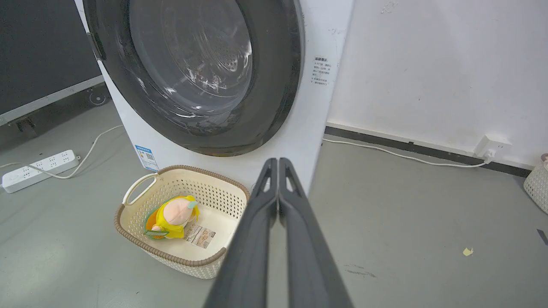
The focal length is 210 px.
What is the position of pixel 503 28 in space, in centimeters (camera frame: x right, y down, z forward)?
(73.0, -38.7, 61.9)

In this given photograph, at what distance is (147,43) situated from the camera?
480mm

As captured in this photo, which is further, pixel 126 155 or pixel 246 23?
pixel 126 155

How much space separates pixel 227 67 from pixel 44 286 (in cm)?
71.3

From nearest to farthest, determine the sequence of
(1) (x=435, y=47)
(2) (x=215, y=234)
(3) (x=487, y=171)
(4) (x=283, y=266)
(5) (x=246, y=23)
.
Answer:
(5) (x=246, y=23) → (4) (x=283, y=266) → (2) (x=215, y=234) → (1) (x=435, y=47) → (3) (x=487, y=171)

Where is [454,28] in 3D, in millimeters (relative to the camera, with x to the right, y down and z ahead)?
(598, -403, 666)

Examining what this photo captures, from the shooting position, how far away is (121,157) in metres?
0.875

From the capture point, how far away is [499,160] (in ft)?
2.710

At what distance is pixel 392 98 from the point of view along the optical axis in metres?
0.861

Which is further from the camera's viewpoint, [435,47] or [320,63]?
[435,47]

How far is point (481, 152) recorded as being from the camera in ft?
2.748

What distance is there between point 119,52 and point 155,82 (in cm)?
9.5

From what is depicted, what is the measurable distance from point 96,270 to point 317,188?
0.701m

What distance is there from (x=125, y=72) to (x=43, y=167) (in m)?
0.657

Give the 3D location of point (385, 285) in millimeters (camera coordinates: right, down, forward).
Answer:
(295, 352, 534)

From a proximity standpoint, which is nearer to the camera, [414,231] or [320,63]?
[320,63]

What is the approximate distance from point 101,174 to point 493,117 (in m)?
1.529

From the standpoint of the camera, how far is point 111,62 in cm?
48.6

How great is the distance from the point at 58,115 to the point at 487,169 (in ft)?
7.134

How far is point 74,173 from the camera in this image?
77.5cm

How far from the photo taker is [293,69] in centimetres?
34.3

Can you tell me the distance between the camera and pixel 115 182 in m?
0.768

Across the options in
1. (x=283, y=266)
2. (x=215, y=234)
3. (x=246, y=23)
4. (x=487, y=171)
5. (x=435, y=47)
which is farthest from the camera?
(x=487, y=171)
